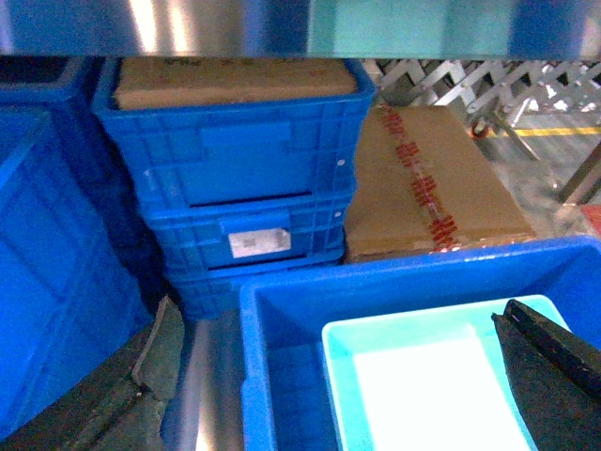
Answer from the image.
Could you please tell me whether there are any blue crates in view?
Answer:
Yes, there are.
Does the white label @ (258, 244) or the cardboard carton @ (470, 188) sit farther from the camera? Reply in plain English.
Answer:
The cardboard carton, it's more distant.
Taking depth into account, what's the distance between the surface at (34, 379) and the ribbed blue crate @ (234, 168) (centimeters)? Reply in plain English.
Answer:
It's about 31.2cm.
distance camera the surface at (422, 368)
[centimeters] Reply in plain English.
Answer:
Around 53.7cm.
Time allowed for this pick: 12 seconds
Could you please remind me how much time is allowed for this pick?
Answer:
12 seconds.
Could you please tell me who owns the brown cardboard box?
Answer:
I can't tell from the photo.
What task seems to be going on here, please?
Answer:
Handling or sorting items in crates.
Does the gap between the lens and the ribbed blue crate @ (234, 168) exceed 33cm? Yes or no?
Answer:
yes
